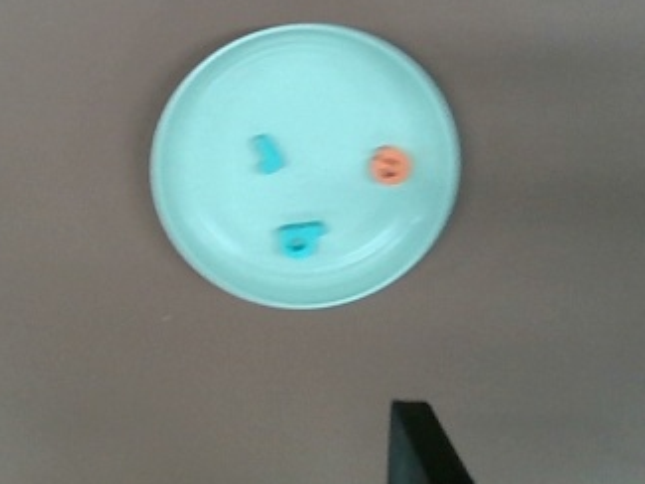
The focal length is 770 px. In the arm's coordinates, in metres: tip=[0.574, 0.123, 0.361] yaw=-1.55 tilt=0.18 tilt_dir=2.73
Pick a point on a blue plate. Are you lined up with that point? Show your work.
Blue plate: at (280, 205)
Where the gripper would land: (240, 78)
Error right in the image ≈ 0.027 m
Error up in the image ≈ -0.091 m
Image right, in the arm's axes = (cos(yaw), sin(yaw)) = (cos(-1.55), sin(-1.55)) = (0.021, -1.000)
Image up, in the arm's axes = (-sin(yaw), cos(yaw)) = (1.000, 0.021)
Move = error right · image right + error up · image up = 0.027 · (0.021, -1.000) + (-0.091) · (1.000, 0.021) = (-0.090, -0.029) m
Goal = tip + move = (0.574, 0.123) + (-0.090, -0.029) = (0.484, 0.094) m
Distance to move = √((-0.090)² + (-0.029)²) = 0.095 m
Lined up (within 0.02 m)? 0.095 ≥ 0.02, so no
